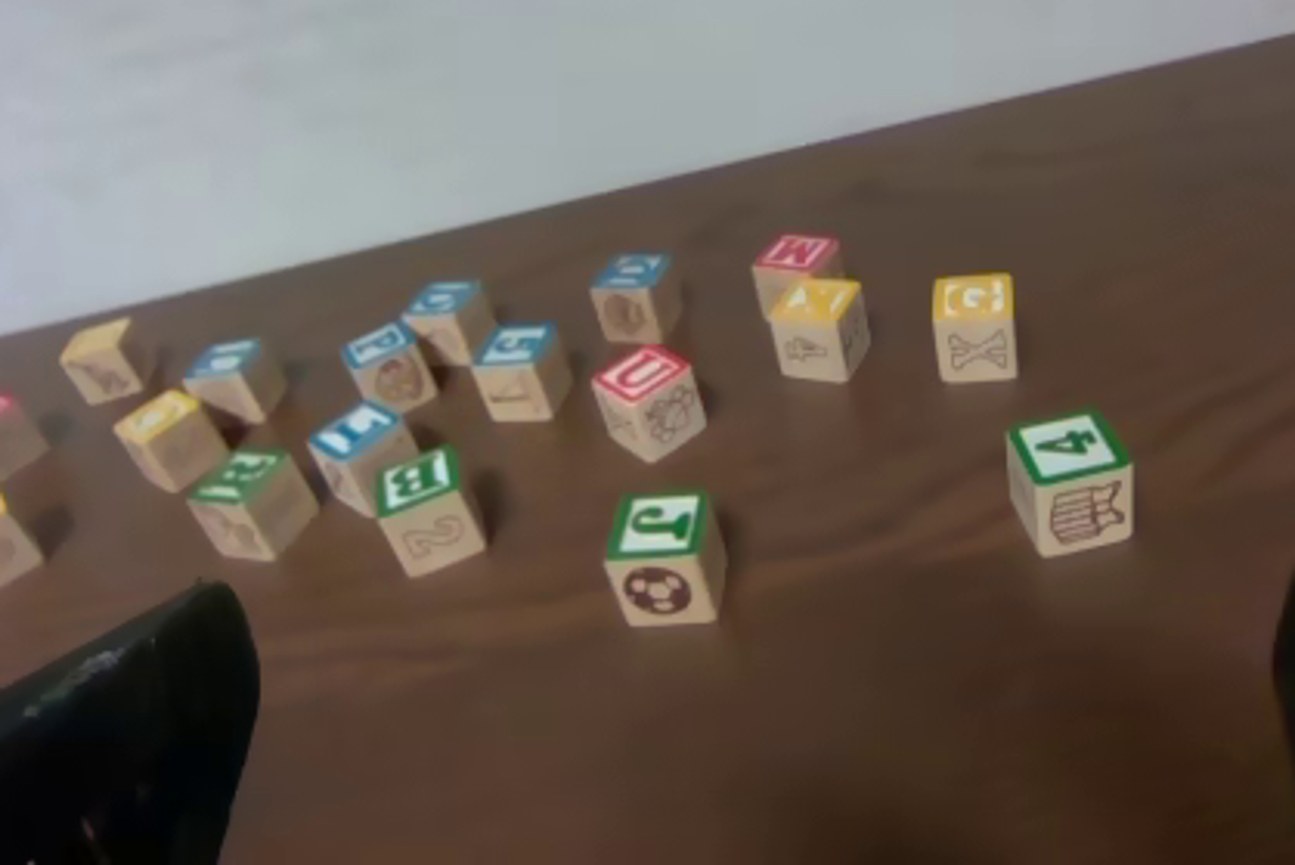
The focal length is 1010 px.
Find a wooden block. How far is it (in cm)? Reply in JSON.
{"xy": [649, 389], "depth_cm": 38.3}
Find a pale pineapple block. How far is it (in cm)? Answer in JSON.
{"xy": [168, 432], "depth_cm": 43.2}
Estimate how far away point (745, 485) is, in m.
0.373
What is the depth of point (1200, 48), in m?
0.625
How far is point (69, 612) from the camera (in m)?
0.387
